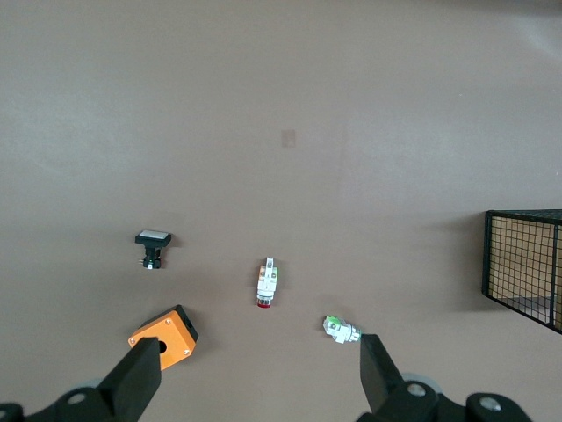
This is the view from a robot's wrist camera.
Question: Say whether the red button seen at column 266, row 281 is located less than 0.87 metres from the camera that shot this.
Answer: yes

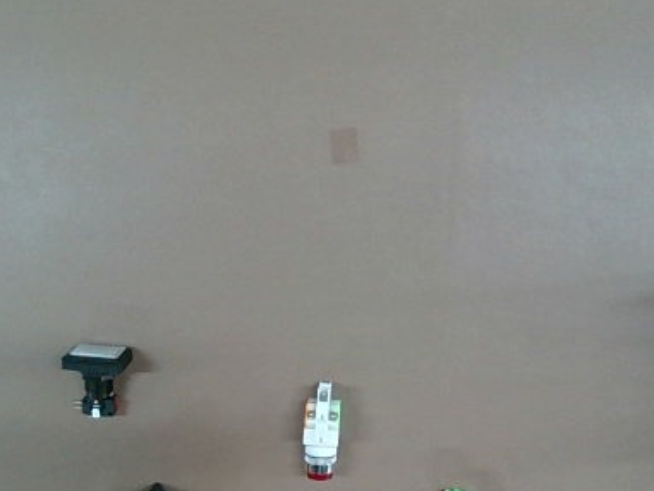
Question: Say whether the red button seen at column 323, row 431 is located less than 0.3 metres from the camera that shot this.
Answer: no

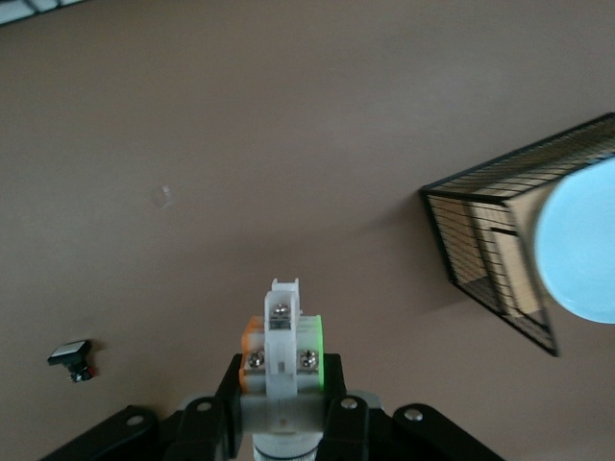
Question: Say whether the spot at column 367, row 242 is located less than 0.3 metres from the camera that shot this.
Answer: no

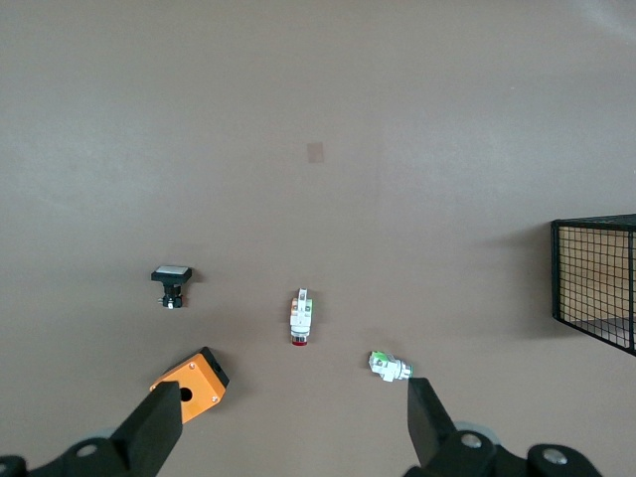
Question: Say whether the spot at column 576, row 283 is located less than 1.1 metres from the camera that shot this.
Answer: yes

